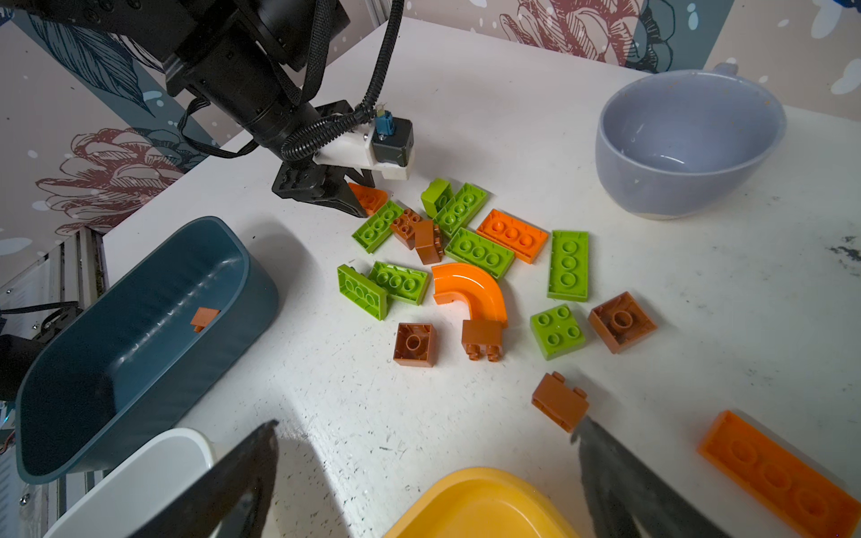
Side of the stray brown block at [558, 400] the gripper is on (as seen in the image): left
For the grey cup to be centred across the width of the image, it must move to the left.
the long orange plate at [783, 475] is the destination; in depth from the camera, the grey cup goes closer
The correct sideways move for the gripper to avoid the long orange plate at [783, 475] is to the left.
